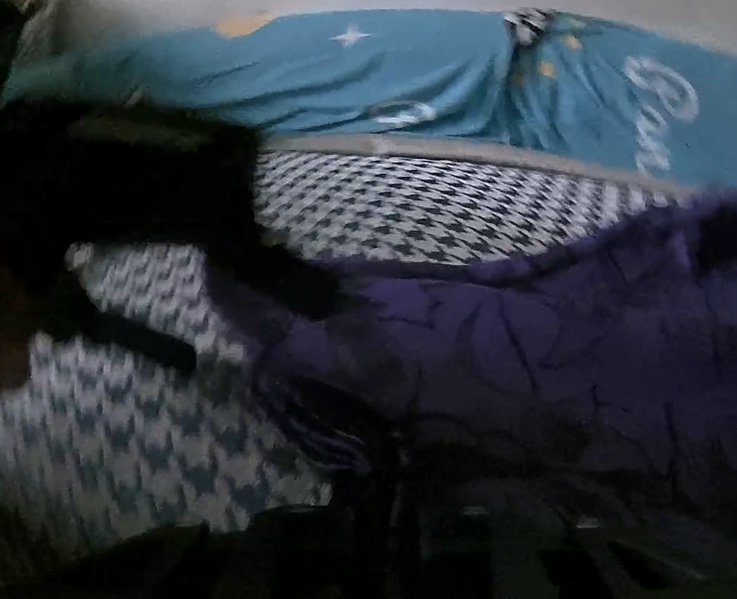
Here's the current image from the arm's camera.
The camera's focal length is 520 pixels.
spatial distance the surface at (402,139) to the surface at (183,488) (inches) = 18.6
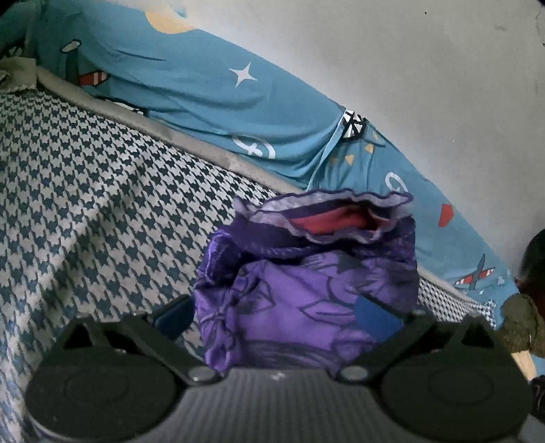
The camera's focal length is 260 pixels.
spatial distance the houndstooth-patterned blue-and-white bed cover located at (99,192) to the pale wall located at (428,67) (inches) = 24.1
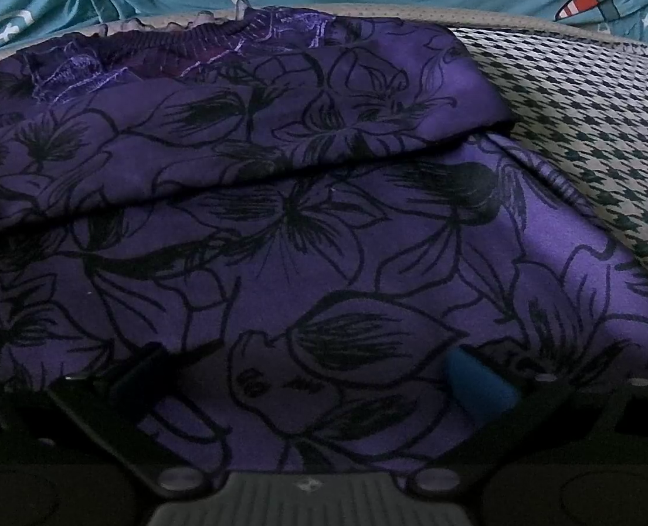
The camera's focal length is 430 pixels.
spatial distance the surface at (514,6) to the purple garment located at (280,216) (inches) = 17.9
